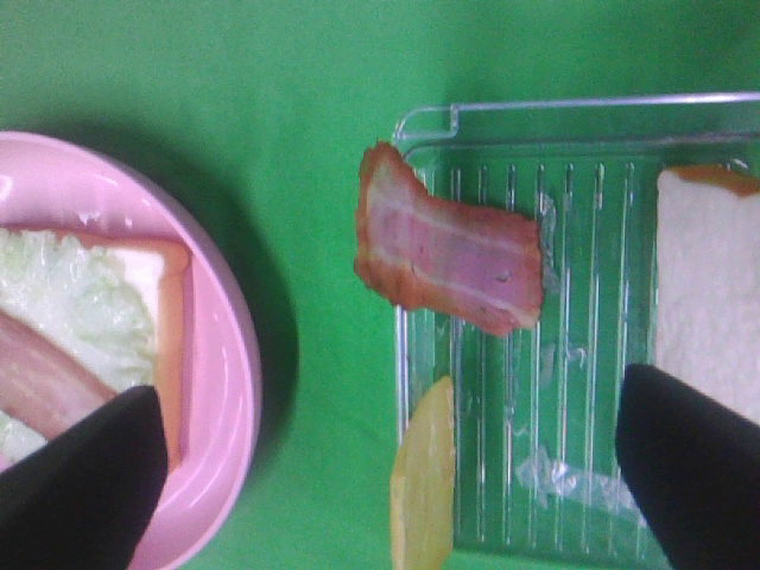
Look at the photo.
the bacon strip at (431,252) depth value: 9.1 inches.
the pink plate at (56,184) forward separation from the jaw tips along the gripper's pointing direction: 6.6 inches.
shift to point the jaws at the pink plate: Left by 5.6 inches; up by 0.3 inches.
